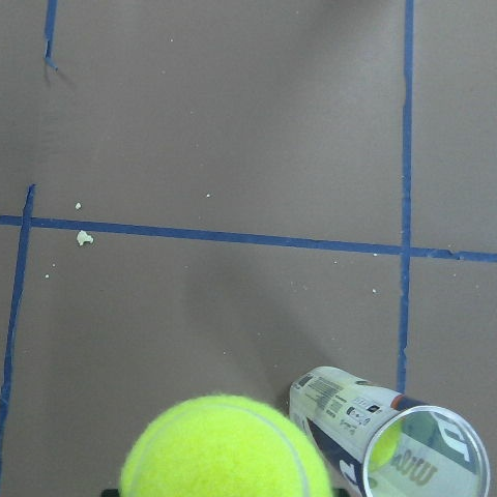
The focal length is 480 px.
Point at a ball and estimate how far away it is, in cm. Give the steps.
Pixel: (186, 449)
Endpoints: (134, 445), (313, 445)
Size in pixels = 313 - 134 = 179 px
Actual size ≈ 6.0 cm
Distance from the camera = focal length · actual size / size in pixels = 480 · 6.0 / 179 = 16.1 cm
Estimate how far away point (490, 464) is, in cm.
47.0
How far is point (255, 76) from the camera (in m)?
0.496
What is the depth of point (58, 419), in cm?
46.2
